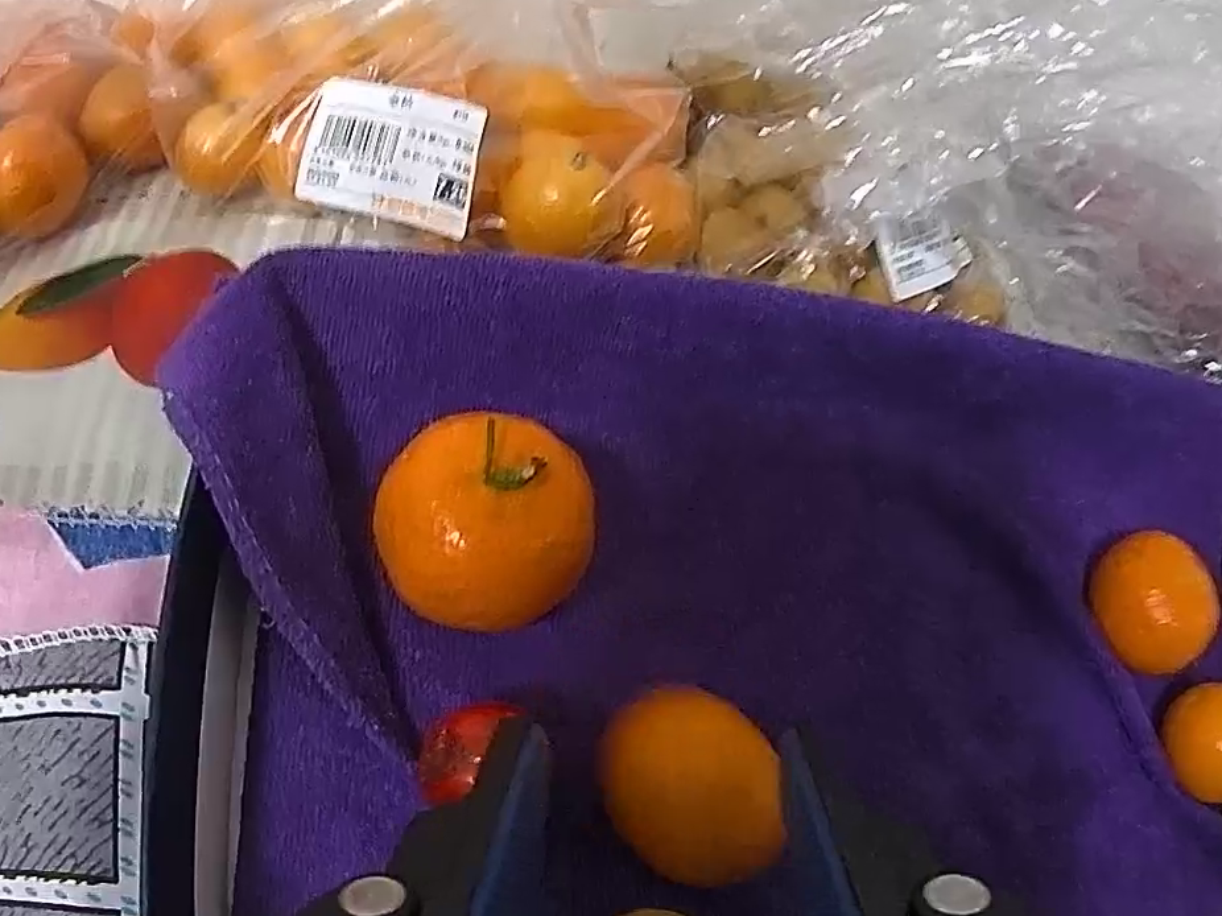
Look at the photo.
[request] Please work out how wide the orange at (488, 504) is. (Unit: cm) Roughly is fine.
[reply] 4
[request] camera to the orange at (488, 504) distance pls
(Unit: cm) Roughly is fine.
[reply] 14
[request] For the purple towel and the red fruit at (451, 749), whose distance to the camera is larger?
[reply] purple towel
